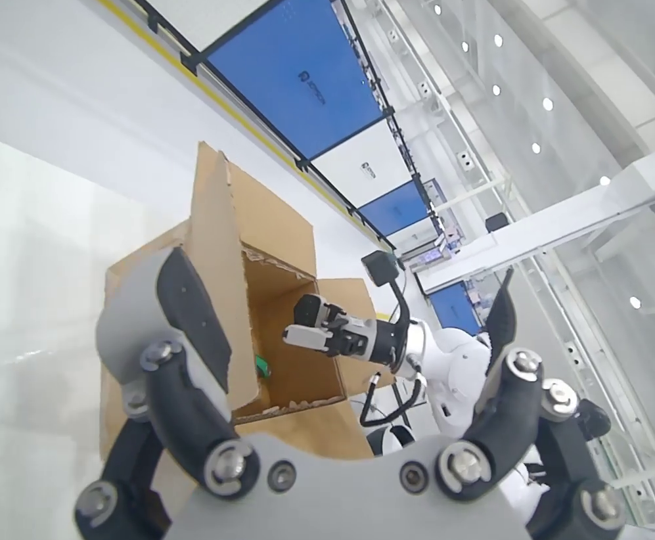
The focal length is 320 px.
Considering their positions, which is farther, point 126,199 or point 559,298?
point 559,298

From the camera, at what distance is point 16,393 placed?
309mm

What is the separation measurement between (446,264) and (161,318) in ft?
20.327

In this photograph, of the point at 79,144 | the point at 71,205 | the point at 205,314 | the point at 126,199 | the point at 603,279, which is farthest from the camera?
the point at 603,279

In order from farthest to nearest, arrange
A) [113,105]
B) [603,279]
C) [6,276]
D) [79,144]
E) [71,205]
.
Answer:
1. [603,279]
2. [113,105]
3. [79,144]
4. [71,205]
5. [6,276]

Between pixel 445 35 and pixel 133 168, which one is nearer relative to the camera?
pixel 133 168

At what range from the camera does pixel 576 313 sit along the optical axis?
19.077ft

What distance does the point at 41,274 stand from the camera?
36.6cm

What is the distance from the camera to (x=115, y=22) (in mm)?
1653

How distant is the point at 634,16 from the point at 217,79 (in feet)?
17.742

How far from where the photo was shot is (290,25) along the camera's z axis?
2.063 meters

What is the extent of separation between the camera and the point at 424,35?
6.479 meters

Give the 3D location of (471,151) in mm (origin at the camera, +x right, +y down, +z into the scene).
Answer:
(3067, -2534, 6379)

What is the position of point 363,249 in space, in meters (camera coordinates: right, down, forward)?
(0.543, -0.299, 4.620)

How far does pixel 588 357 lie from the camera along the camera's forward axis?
18.426ft

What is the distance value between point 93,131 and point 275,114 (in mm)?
1742

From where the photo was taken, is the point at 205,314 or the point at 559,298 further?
the point at 559,298

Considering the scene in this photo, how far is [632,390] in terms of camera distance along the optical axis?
5.385 metres

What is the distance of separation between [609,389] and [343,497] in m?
7.968

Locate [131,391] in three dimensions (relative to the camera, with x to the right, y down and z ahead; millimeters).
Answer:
(-50, 31, 83)

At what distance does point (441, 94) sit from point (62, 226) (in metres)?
7.589

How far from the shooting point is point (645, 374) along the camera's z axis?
5.319 m

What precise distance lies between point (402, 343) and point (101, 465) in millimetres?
362
